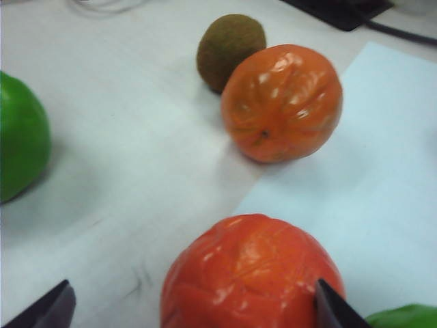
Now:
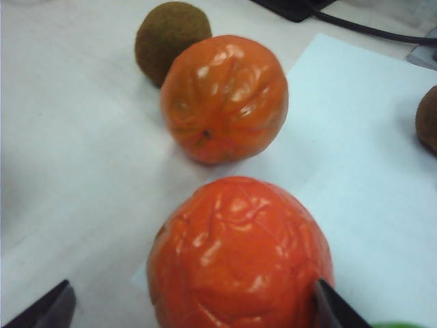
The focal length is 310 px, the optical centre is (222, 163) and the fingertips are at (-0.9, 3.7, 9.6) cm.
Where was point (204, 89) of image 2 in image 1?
[265, 93]
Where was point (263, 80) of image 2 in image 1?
[320, 86]
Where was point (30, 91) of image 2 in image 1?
[103, 93]
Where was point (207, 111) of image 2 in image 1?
[267, 112]
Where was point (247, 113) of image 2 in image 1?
[303, 115]
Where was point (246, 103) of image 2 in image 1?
[303, 106]
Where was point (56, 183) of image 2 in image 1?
[126, 175]
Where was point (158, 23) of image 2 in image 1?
[220, 34]
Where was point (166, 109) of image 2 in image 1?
[228, 111]
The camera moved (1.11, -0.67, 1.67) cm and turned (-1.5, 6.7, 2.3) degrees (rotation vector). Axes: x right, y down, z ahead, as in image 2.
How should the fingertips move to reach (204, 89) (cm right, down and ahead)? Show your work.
Match in image 1: (265, 93)
Lens distortion: small
Without the rotation = (265, 93) rotated by (1.5, -6.7, -2.3) degrees = (226, 84)
Shift in x = 226 - 204 = 22 px
Pixels from centre = 226 - 222 = 4 px
Depth = (focal length * move right - pixels from centre * move ahead) / shift = (310 * 1.11 - 4 * 1.67) / 22 = (344.1 - 6.68) / 22 = 337.42 / 22 = 15.3 cm
Right of the camera = (x - centre x) * depth / focal length = (204 - 222) * 15.3 / 310 = -0.9 cm
Down from the camera = (y - centre y) * depth / focal length = (89 - 163) * 15.3 / 310 = -3.7 cm
From the fingertips = (right, down, depth) - fingertips = (-0.9, -3.7, 15.3) - (-0.9, 3.7, 9.6) = (0.0, -7.4, 5.7) cm
Between the fingers? no
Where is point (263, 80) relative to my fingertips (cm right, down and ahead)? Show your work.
Match in image 1: (320, 86)
Lens distortion: small
Without the rotation = (320, 86) rotated by (1.5, -6.7, -2.3) degrees = (279, 77)
Shift in x = 279 - 263 = 16 px
Pixels from centre = 279 - 222 = 57 px
Depth = (focal length * move right - pixels from centre * move ahead) / shift = (310 * 1.11 - 57 * 1.67) / 16 = (344.1 - 95.19) / 16 = 248.91 / 16 = 15.6 cm
Right of the camera = (x - centre x) * depth / focal length = (263 - 222) * 15.6 / 310 = 2.1 cm
Down from the camera = (y - centre y) * depth / focal length = (80 - 163) * 15.6 / 310 = -4.2 cm
From the fingertips = (right, down, depth) - fingertips = (2.1, -4.2, 15.6) - (-0.9, 3.7, 9.6) = (3.0, -7.9, 6.0) cm
Between the fingers? no
